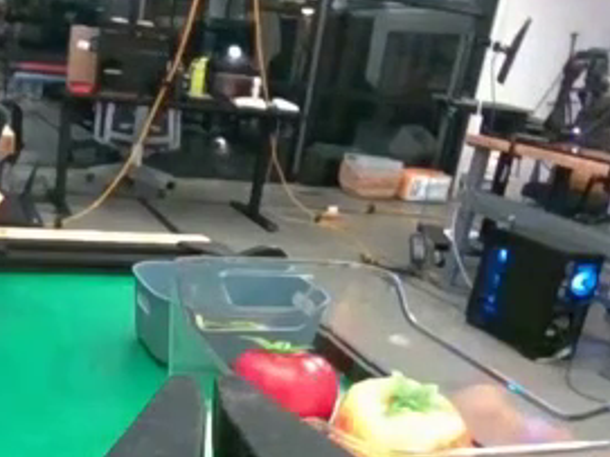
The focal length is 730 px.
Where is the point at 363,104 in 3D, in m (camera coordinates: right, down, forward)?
(0.367, -0.840, 5.302)

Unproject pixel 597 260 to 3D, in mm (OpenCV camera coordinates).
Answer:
(1125, 135, 3179)

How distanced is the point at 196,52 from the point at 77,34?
2.398 ft

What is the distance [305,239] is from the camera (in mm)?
4060

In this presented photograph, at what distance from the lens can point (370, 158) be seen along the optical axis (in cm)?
541.2

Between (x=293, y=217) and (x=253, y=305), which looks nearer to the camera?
(x=253, y=305)

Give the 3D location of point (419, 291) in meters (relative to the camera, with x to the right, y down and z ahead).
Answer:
(0.531, 0.310, 3.707)

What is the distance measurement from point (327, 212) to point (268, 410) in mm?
4718

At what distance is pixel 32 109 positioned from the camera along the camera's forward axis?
3.533m

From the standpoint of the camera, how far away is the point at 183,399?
9.3 centimetres

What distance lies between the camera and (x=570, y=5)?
17.202ft

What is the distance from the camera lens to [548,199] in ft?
12.284

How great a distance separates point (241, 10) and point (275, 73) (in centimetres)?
47.5

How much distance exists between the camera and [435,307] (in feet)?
11.578

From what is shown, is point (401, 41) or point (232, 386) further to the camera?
point (401, 41)

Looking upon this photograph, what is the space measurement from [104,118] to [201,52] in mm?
642

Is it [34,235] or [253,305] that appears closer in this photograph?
[253,305]

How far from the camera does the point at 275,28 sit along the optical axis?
181.46 inches

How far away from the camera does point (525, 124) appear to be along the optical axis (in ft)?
12.558

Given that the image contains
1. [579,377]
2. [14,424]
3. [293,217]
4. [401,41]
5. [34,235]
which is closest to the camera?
[14,424]

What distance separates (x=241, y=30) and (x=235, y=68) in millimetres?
677

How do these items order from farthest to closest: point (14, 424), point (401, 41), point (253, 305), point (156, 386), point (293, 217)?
point (401, 41) > point (293, 217) > point (253, 305) > point (156, 386) > point (14, 424)

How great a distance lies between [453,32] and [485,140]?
193.3 cm
